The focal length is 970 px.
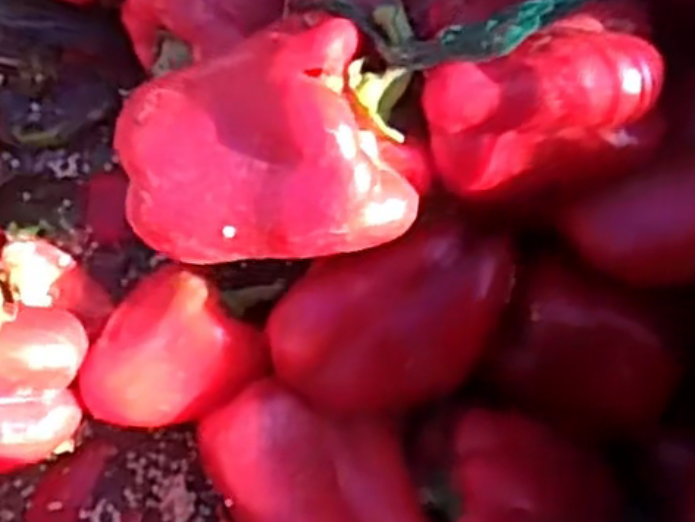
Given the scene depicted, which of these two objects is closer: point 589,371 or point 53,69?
point 589,371

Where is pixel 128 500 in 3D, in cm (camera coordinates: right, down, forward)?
(-11.8, 13.0, 52.2)

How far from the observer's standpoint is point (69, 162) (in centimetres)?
54.7

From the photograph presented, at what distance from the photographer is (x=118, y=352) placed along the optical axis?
1.577 ft

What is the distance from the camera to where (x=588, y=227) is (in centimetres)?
43.9

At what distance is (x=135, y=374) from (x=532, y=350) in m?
0.193

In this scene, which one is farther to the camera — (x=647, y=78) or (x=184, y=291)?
(x=184, y=291)

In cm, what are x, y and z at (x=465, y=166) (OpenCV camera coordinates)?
(4.6, -3.7, 37.9)

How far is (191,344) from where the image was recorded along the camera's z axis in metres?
0.467

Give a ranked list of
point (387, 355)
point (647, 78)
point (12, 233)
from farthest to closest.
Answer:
point (12, 233)
point (387, 355)
point (647, 78)

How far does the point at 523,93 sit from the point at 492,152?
26mm

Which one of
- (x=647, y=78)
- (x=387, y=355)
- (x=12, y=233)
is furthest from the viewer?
(x=12, y=233)

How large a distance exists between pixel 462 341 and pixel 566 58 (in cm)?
14.5

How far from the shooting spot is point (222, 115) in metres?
0.383

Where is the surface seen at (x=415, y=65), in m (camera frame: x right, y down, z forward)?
(0.026, -0.074, 0.367)

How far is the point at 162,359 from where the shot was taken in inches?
18.52

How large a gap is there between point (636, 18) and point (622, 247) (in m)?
0.100

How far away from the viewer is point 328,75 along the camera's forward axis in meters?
0.366

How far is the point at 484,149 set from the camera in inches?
14.72

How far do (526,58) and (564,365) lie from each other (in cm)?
16.8

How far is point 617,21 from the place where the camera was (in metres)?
0.385

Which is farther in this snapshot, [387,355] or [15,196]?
[15,196]

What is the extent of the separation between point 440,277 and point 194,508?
19.8 cm
